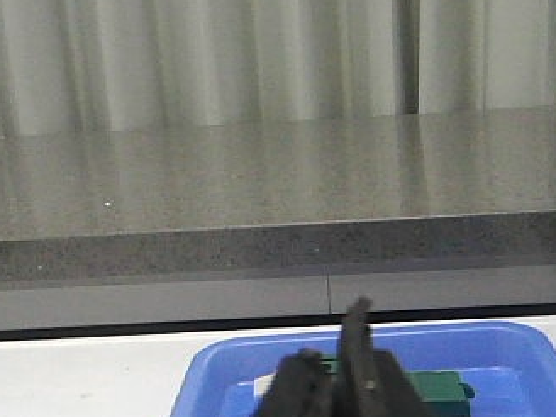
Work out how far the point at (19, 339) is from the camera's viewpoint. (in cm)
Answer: ~79 cm
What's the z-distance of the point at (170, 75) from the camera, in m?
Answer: ~1.41 m
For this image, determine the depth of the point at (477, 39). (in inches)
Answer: ~53 in
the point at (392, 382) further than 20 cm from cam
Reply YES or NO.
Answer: NO
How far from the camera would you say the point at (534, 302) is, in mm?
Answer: ~729 mm
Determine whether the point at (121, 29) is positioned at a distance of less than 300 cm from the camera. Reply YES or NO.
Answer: YES
